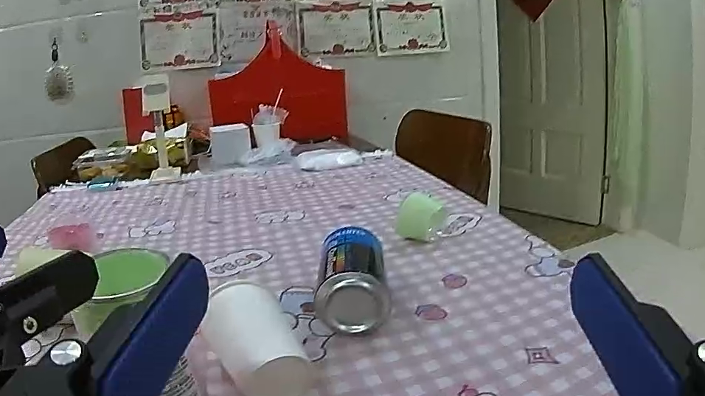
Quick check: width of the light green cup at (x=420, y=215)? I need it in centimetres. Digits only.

6.0

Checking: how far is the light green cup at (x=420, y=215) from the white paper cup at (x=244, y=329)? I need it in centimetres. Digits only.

30.2

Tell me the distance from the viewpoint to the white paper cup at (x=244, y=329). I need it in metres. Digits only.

0.288

